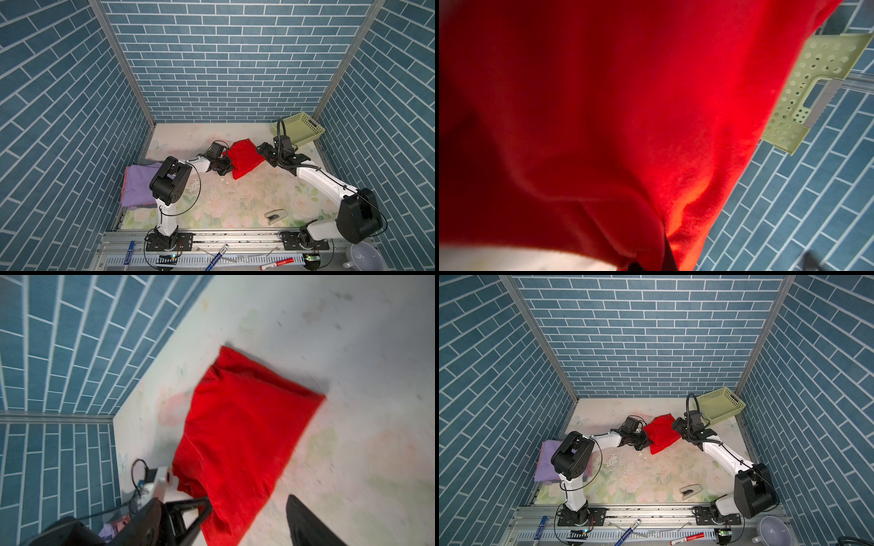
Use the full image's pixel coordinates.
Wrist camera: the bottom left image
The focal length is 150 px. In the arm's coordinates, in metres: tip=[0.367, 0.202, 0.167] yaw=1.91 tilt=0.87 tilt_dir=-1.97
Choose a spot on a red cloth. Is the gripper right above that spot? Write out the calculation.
Red cloth: pixel (240, 427)
Spot straight below the gripper: (294, 461)
Offset right in the picture ~ -0.079 m
Offset up in the picture ~ 0.043 m
Picture right, in the arm's axes = (cos(yaw), sin(yaw)) = (cos(1.91), sin(1.91)) = (-0.333, 0.943)
Picture up, in the arm's axes = (-sin(yaw), cos(yaw)) = (-0.943, -0.333)
Move = offset right * picture right + offset up * picture up = -0.079 * (-0.333, 0.943) + 0.043 * (-0.943, -0.333) = (-0.014, -0.089) m
Goal = tip + move = (0.367, 0.202) + (-0.014, -0.089) = (0.353, 0.113) m
Length of the move = sqrt((-0.014)**2 + (-0.089)**2) = 0.090 m
Lined up (within 0.02 m)? 0.090 >= 0.02, so no
